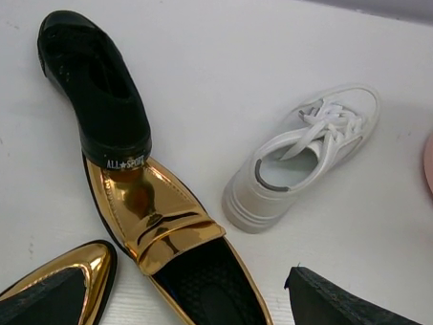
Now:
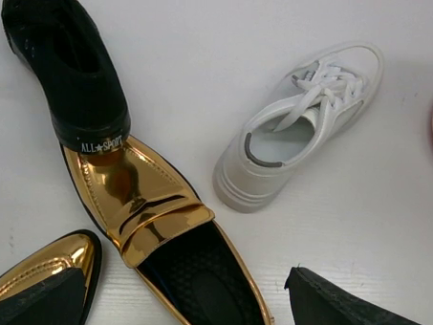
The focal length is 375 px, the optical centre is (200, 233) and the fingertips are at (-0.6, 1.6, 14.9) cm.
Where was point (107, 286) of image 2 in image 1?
[119, 295]
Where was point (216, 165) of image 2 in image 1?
[225, 188]
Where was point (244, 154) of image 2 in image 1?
[253, 178]
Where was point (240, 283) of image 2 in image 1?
[245, 297]
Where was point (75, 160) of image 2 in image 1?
[98, 175]
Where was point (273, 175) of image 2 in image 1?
[280, 199]
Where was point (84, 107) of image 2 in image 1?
[113, 128]
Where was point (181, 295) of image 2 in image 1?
[189, 306]
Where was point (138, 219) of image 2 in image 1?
[154, 232]
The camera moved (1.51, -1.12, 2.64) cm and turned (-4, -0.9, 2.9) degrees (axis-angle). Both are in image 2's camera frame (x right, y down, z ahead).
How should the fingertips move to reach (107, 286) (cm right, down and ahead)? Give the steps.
In image 1: (119, 295)
Lens distortion: small
With the camera's turn undone = (119, 295) rotated by (4, 0.9, -2.9) degrees = (128, 272)
Shift in x = 128 - 107 = 21 px
Pixels from centre = 128 - 200 = -72 px
Depth = (focal length · move right - pixels from centre · move ahead) / shift = (375 · 1.51 - (-72) · 2.64) / 21 = (566.25 - (-190.08)) / 21 = 756.33 / 21 = 36.0 cm
Right of the camera = (x - centre x) · depth / focal length = (107 - 200) · 36.0 / 375 = -8.9 cm
Down from the camera = (y - centre y) · depth / focal length = (286 - 233) · 36.0 / 375 = 5.1 cm
Offset = (right, down, depth) - fingertips = (-8.9, 5.1, 36.0) - (-0.6, 1.6, 14.9) = (-8.3, 3.5, 21.1) cm
Would the fingertips close on that exact spot? no
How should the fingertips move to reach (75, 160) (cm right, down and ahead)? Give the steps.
In image 1: (98, 175)
Lens distortion: small
With the camera's turn undone = (98, 175) rotated by (4, 0.9, -2.9) degrees = (100, 153)
Shift in x = 100 - 75 = 25 px
Pixels from centre = 100 - 200 = -100 px
Depth = (focal length · move right - pixels from centre · move ahead) / shift = (375 · 1.51 - (-100) · 2.64) / 25 = (566.25 - (-264)) / 25 = 830.25 / 25 = 33.2 cm
Right of the camera = (x - centre x) · depth / focal length = (75 - 200) · 33.2 / 375 = -11.1 cm
Down from the camera = (y - centre y) · depth / focal length = (160 - 233) · 33.2 / 375 = -6.5 cm
Offset = (right, down, depth) - fingertips = (-11.1, -6.5, 33.2) - (-0.6, 1.6, 14.9) = (-10.5, -8.1, 18.3) cm
Would the fingertips close on that exact spot? no
